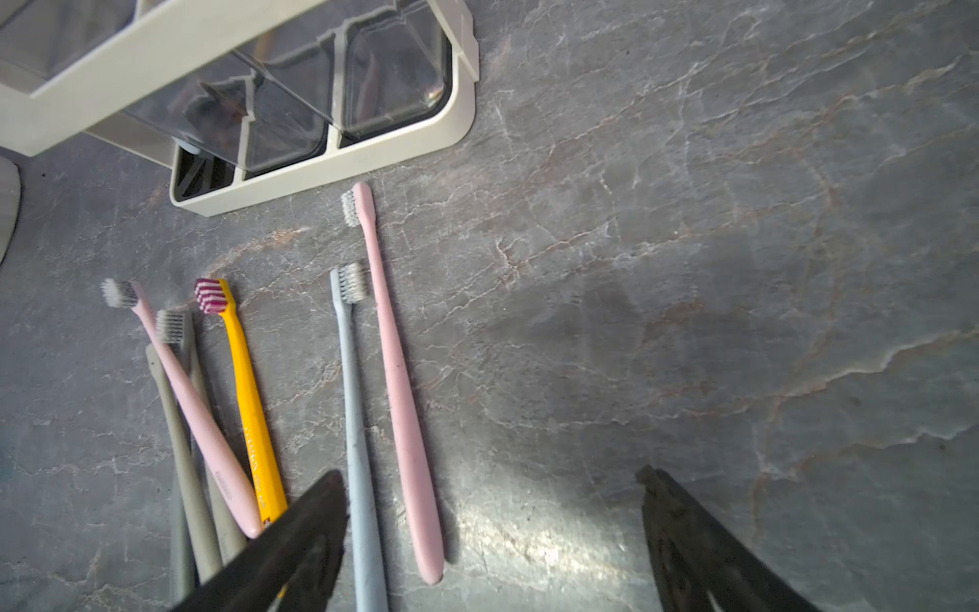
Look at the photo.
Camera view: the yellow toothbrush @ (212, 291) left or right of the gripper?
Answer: left
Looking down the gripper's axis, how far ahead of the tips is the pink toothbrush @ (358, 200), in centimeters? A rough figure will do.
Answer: 13
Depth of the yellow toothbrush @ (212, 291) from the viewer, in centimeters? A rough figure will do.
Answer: 22
